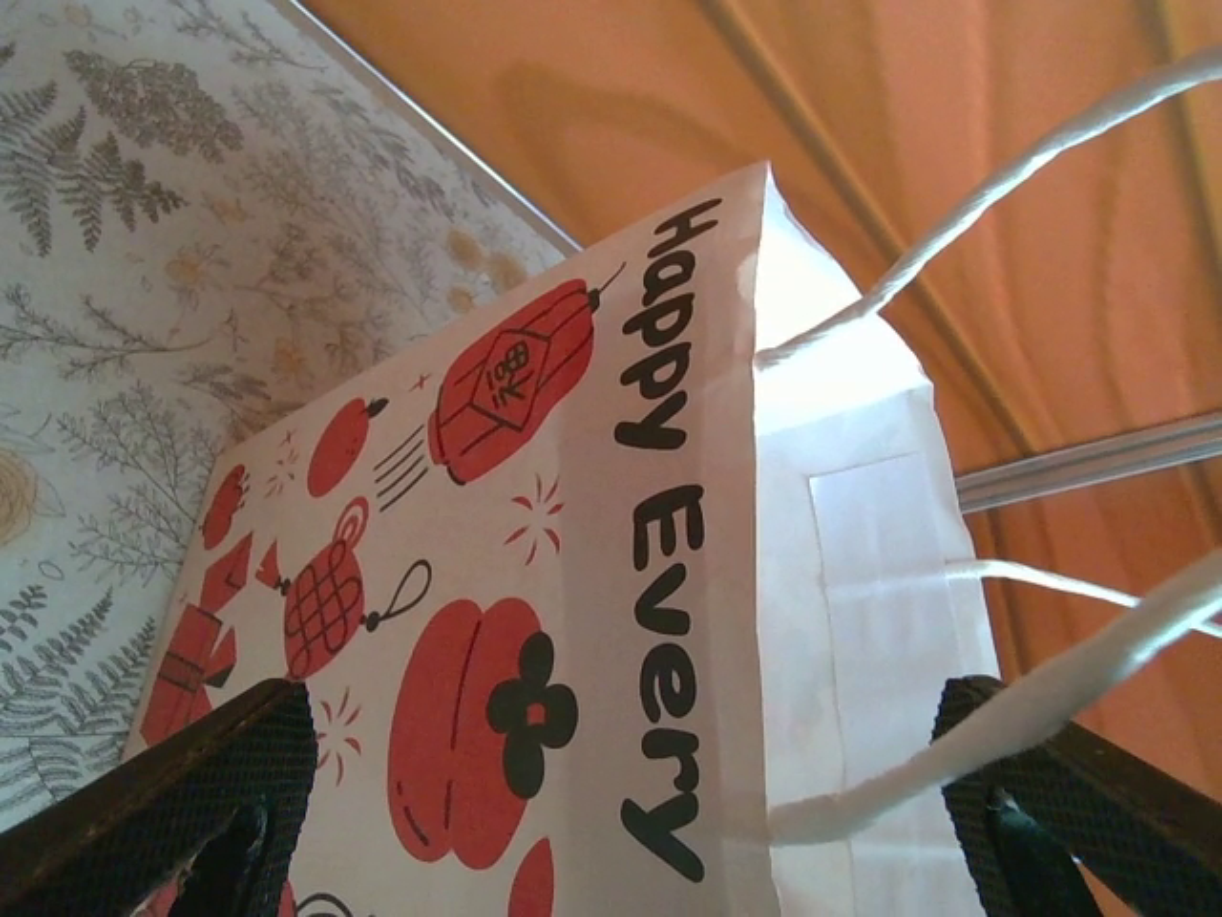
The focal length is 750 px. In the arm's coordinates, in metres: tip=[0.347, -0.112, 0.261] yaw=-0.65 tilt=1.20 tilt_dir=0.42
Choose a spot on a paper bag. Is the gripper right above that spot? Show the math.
Paper bag: pixel (604, 593)
Spot straight below the gripper: (15, 800)
Gap right in the image ≈ 0.023 m
Gap up in the image ≈ 0.028 m
Image right, in the arm's axes = (cos(yaw), sin(yaw)) = (cos(-0.65), sin(-0.65)) = (0.796, -0.605)
Image up, in the arm's axes = (-sin(yaw), cos(yaw)) = (0.605, 0.796)
Move = gap right × image right + gap up × image up = 0.023 × (0.796, -0.605) + 0.028 × (0.605, 0.796) = (0.035, 0.008) m
Target = tip + move = (0.347, -0.112) + (0.035, 0.008) = (0.382, -0.104) m
Distance to move = √(0.035² + 0.008²) = 0.036 m
Lined up (within 0.02 m)? 0.036 ≥ 0.02, so no
